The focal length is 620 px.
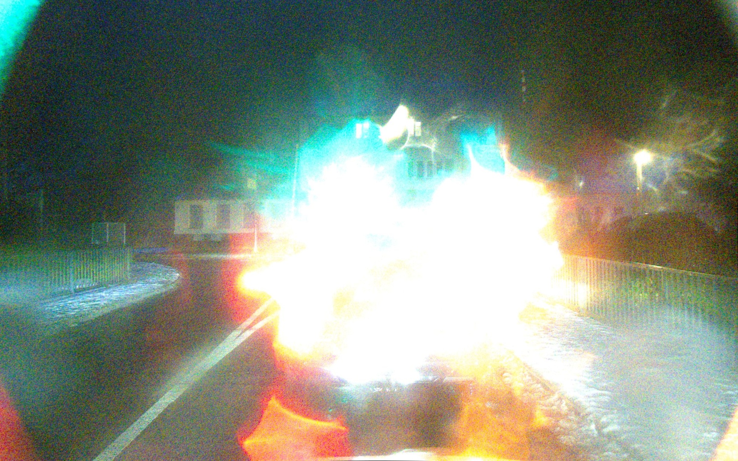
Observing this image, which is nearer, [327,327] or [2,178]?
[327,327]

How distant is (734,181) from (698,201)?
2.58 meters

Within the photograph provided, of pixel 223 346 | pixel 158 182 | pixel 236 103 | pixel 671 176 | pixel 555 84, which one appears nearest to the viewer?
pixel 223 346

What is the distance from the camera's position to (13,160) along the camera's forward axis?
1248 inches

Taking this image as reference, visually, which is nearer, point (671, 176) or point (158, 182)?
point (671, 176)

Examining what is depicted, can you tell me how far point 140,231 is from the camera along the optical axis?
195 feet

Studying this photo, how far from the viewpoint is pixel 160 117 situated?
67.5 metres

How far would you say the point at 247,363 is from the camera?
7.15m

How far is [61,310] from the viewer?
11.1m

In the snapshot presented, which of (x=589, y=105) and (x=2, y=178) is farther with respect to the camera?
(x=2, y=178)

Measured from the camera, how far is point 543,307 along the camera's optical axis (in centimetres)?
1102

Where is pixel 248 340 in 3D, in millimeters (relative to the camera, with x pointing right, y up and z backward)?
(-1739, -1494, -8545)

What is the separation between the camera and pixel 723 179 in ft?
44.2

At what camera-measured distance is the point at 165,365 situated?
7121mm

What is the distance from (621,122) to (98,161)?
59.8 meters

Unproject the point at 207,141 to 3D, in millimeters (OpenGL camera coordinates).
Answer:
(-18757, 9090, -69451)

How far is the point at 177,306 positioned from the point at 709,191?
11.3 meters

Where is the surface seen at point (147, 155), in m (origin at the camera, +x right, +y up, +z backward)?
(-24.89, 7.47, -67.97)

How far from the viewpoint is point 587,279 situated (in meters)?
10.2

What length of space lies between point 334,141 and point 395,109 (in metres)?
5.47

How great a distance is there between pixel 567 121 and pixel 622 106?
3419mm

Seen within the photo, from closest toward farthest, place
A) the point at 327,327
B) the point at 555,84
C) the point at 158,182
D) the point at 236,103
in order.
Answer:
the point at 327,327, the point at 555,84, the point at 158,182, the point at 236,103

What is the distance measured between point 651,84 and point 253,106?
68.0 metres
